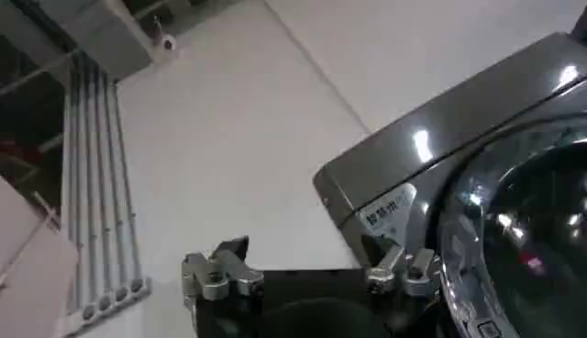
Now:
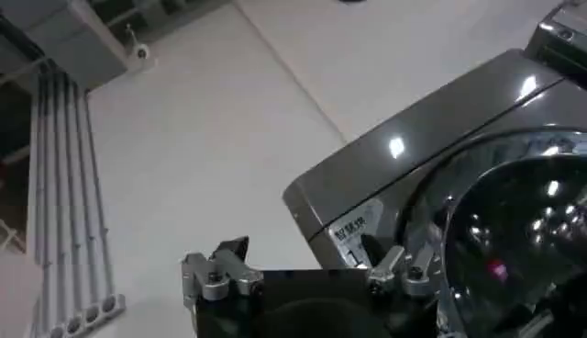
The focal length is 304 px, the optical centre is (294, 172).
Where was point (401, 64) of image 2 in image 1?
[428, 55]
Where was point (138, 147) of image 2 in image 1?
[165, 135]
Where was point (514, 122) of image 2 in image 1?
[557, 109]
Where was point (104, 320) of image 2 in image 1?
[132, 300]
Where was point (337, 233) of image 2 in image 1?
[368, 218]
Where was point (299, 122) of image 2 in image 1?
[323, 113]
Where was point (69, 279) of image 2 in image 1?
[99, 260]
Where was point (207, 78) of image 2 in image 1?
[232, 69]
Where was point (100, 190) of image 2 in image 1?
[128, 176]
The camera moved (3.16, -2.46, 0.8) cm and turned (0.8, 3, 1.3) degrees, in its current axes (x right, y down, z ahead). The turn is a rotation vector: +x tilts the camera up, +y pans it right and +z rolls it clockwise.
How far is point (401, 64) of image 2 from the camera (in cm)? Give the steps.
Match in image 1: (428, 55)
Lens distortion: small
Corrected for the turn = (428, 55) rotated by (-0.8, -3, -1.3) degrees = (406, 59)
Shift in x = 406 − 401 = 5 px, too small to triangulate
Depth ≈ 133.3 cm
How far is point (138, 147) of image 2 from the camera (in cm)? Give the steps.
Match in image 1: (165, 135)
Lens distortion: small
Corrected for the turn = (165, 135) rotated by (-0.8, -3, -1.3) degrees = (145, 142)
Shift in x = 145 − 138 = 7 px, too small to triangulate
Depth ≈ 151.5 cm
